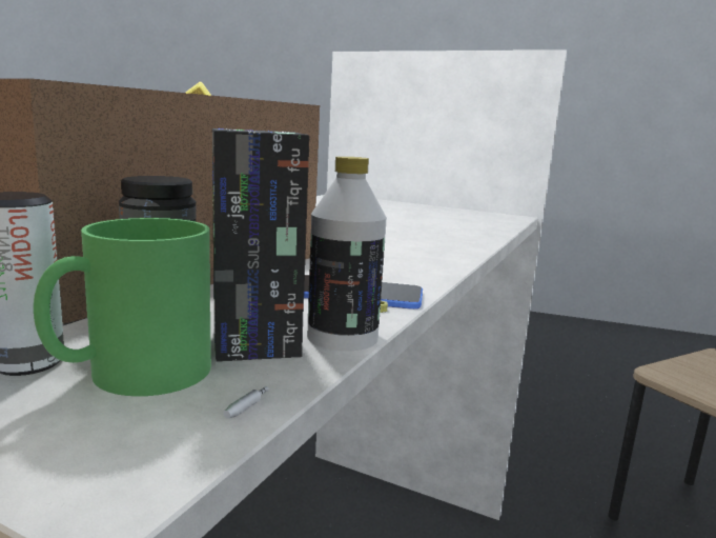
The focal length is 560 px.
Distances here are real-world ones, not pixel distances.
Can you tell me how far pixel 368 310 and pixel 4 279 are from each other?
28.5 centimetres

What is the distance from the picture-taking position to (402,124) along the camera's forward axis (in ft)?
4.826

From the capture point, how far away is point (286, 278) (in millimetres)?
460

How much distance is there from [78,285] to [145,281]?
0.193 meters

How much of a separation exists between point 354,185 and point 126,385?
0.242 metres

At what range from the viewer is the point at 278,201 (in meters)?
0.442

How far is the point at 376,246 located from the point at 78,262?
0.778 feet

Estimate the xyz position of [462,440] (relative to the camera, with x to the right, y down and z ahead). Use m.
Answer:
(0.295, 0.486, 1.583)

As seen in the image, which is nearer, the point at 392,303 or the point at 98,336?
the point at 98,336

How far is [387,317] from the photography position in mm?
597

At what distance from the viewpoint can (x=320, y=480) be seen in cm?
170.6

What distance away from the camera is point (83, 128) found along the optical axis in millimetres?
503

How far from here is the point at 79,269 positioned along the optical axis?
1.247 ft

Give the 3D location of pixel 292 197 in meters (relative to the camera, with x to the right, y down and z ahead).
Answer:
(-0.052, -0.057, 0.444)

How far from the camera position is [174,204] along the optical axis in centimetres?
48.6

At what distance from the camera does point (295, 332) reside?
1.556 feet

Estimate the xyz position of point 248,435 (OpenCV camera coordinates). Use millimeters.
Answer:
(-71, 108, 359)

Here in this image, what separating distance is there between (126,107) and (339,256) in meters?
0.260

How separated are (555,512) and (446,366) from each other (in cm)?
55.3
